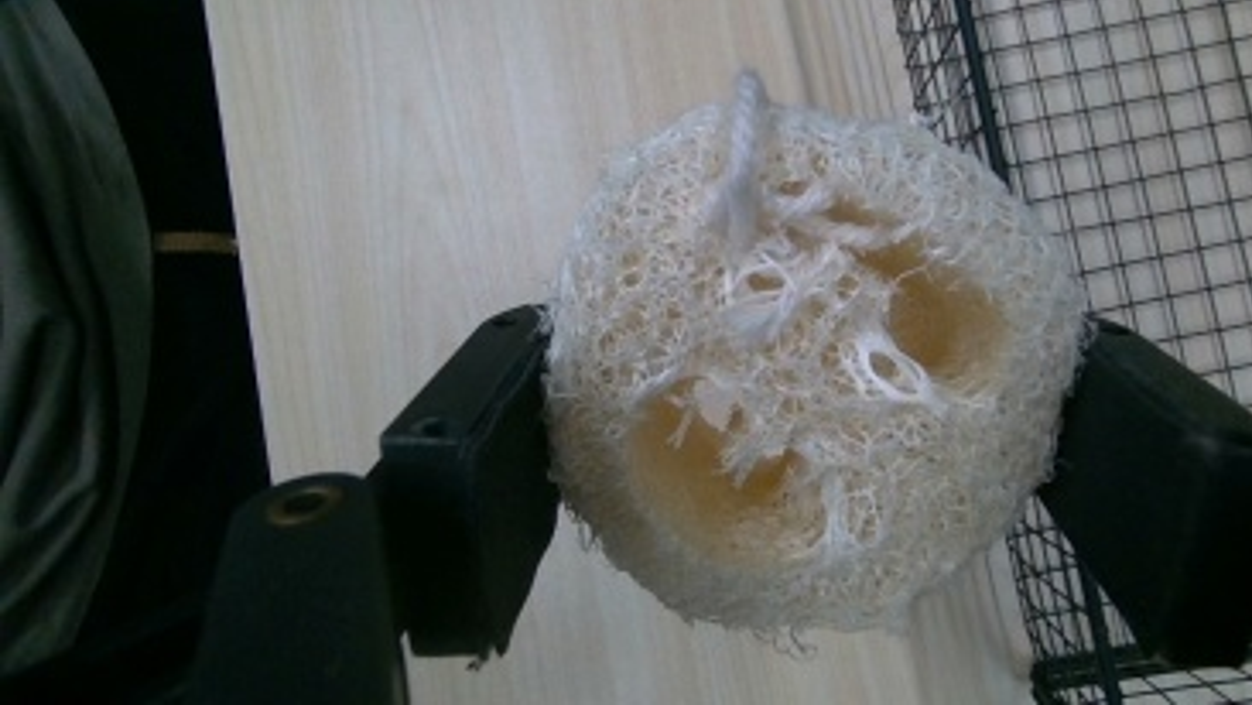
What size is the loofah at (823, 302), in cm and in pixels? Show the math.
True size ≈ 5.1 cm
Endpoints: (725, 625), (878, 124)
Size in pixels = √((878 - 725)² + (625 - 124)²) = 524 px
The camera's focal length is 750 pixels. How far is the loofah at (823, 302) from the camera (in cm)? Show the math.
Depth = focal length × true size / size in pixels = 750 × 5.1 / 524 = 7.3 cm
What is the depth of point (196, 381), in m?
0.36
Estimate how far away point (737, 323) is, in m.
0.07
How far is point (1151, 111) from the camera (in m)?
0.24
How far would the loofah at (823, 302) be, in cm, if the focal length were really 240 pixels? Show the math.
Depth = focal length × true size / size in pixels = 240 × 5.1 / 524 = 2.3 cm
